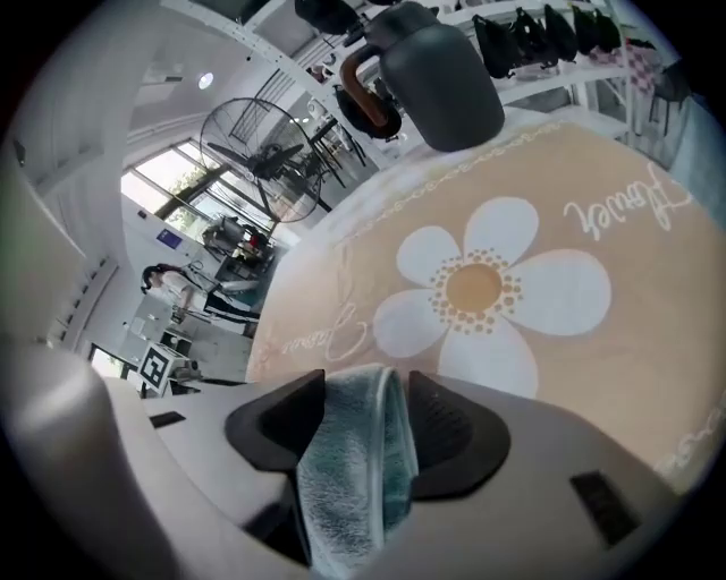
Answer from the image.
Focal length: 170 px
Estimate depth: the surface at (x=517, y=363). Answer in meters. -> 0.077 m
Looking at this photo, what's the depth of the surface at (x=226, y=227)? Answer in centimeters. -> 259.8 cm
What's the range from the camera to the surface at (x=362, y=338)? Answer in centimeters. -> 16.5 cm
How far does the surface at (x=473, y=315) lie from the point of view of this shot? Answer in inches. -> 4.3 in
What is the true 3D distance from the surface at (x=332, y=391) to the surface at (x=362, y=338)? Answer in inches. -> 2.9 in
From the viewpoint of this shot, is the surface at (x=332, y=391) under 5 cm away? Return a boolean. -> False
